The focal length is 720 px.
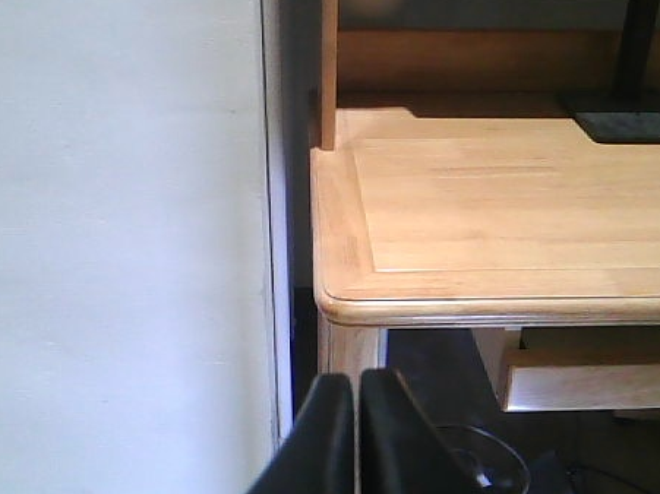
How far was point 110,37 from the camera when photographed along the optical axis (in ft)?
2.303

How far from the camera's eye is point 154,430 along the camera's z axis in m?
0.936

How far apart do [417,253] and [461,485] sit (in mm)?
504

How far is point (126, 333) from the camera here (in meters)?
0.866

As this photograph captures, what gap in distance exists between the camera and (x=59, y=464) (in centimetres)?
95.1

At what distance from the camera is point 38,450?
940 mm

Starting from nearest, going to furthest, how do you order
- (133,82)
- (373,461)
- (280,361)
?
(373,461) < (133,82) < (280,361)

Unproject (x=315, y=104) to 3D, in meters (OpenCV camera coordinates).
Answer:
(-0.017, -0.164, 0.836)

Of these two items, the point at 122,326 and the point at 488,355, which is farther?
the point at 122,326

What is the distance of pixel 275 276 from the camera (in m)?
0.856

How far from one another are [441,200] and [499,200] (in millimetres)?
54

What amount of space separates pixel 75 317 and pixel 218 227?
0.206 metres

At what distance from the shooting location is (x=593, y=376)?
566 mm

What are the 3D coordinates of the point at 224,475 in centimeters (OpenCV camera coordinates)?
(-13.9, 30.5, 97.7)

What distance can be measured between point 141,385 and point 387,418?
0.849m

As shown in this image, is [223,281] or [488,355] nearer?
[488,355]

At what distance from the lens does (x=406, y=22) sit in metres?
0.967

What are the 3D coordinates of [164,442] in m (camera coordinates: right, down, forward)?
(-0.211, 0.251, 0.944)

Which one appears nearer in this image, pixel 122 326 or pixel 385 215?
pixel 385 215

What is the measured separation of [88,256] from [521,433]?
956 millimetres

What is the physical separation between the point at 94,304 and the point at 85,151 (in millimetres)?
188

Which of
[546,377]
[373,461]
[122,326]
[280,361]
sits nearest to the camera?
[373,461]

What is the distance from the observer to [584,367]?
0.561 meters
